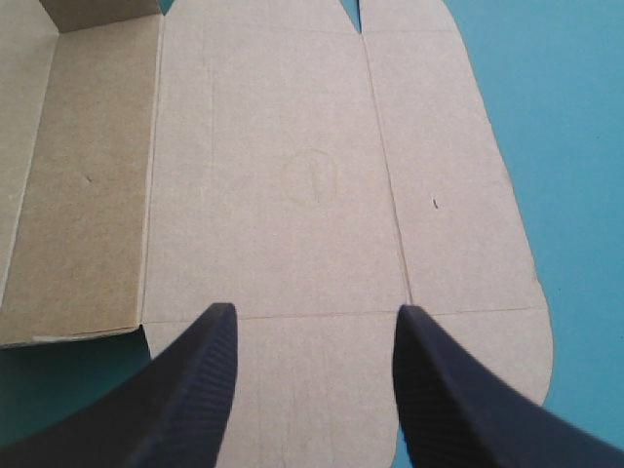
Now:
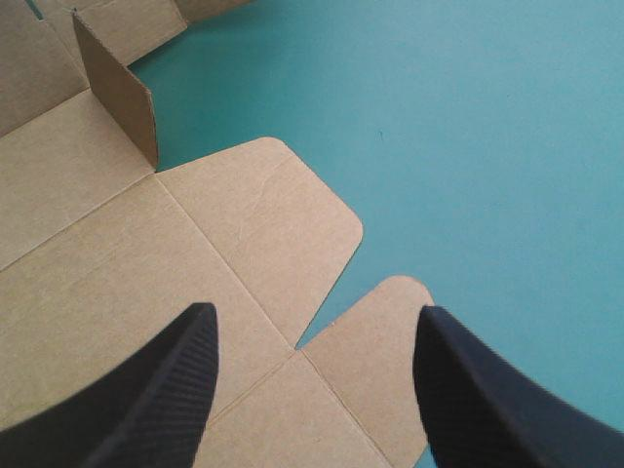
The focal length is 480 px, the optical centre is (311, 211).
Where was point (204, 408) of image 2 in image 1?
on the gripper
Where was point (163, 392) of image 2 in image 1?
on the gripper
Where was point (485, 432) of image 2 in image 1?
on the gripper
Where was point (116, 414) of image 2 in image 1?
on the gripper
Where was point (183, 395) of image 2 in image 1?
on the gripper
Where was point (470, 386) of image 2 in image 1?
on the gripper
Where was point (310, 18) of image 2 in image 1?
out of view
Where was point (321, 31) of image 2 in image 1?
out of view
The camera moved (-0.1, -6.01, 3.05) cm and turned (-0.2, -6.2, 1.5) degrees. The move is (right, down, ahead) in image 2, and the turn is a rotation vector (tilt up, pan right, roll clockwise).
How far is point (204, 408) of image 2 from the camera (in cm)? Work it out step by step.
In image 1: it moves with the camera, so can't triangulate
Depth ≈ 11.1 cm
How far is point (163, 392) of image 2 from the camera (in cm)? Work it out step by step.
In image 1: it moves with the camera, so can't triangulate
Depth ≈ 8.3 cm
